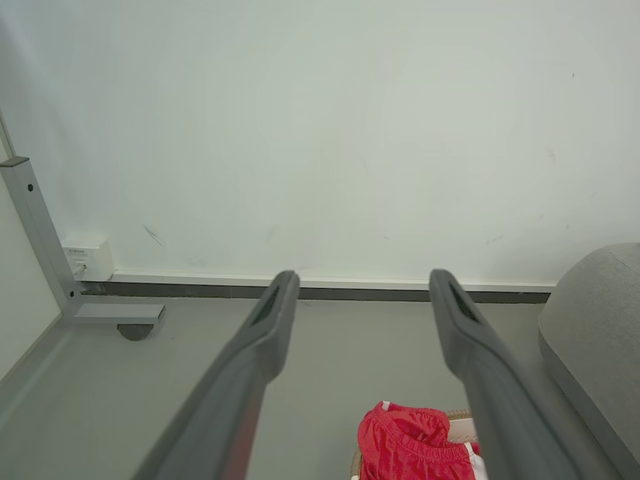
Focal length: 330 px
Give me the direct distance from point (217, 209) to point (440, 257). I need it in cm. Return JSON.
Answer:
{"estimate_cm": 56.5}
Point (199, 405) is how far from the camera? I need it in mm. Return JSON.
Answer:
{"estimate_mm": 65}
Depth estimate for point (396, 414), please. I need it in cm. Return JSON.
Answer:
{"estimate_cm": 42.2}
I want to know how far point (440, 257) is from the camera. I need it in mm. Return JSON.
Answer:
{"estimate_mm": 833}
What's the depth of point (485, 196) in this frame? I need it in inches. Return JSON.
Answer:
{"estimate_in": 29.4}
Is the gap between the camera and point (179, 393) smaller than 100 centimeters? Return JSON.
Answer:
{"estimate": true}
